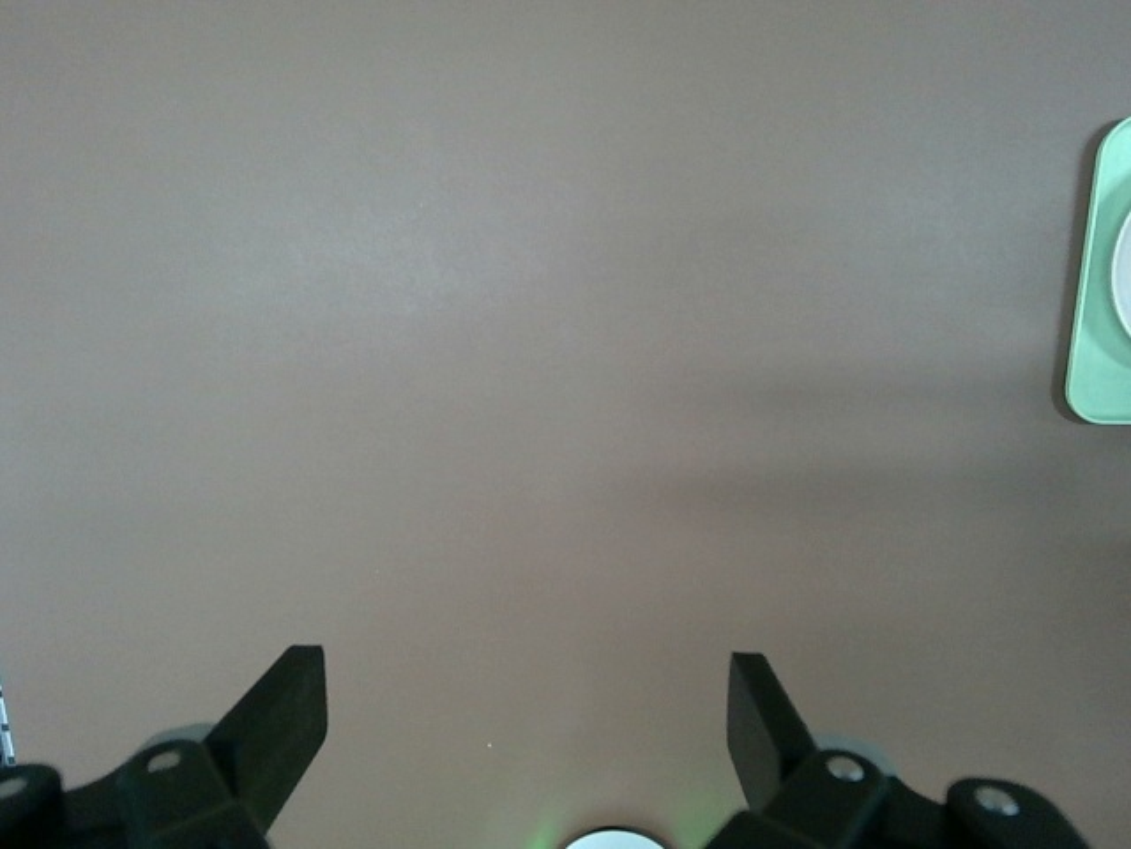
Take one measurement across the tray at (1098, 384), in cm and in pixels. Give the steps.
Real size ≈ 23.7 cm
Opposite edges: (1098, 152), (1098, 423)
Size in the image = 423 − 152 = 271 px
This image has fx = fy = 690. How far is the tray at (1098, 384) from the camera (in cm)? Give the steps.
Depth = focal length × real size ÷ size in the image = 690 × 23.7 ÷ 271 = 60.3 cm
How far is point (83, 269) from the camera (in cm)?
63.9
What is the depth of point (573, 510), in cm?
65.8
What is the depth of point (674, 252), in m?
0.61
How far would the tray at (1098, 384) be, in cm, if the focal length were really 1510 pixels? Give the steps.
Depth = focal length × real size ÷ size in the image = 1510 × 23.7 ÷ 271 = 132.1 cm
